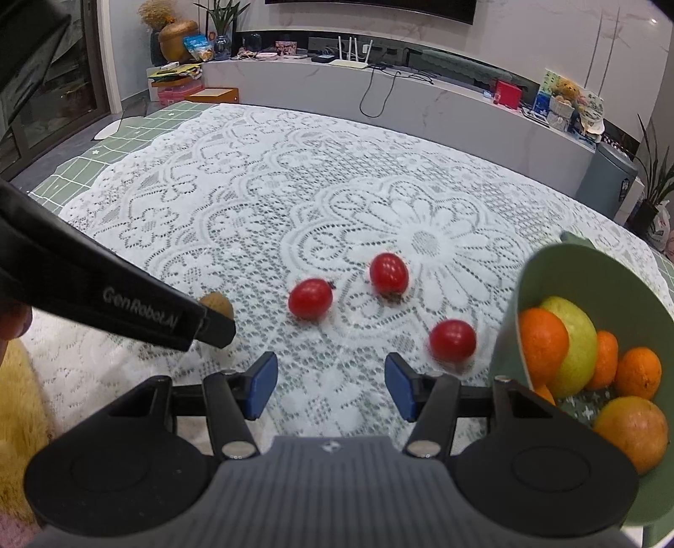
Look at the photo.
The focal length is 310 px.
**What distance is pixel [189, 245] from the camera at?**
26.5 centimetres

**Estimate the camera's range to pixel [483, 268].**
27.1 centimetres

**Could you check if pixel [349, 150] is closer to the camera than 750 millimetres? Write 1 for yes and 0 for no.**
1

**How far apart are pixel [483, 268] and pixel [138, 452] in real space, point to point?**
29.1 centimetres

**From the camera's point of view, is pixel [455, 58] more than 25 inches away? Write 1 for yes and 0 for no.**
1

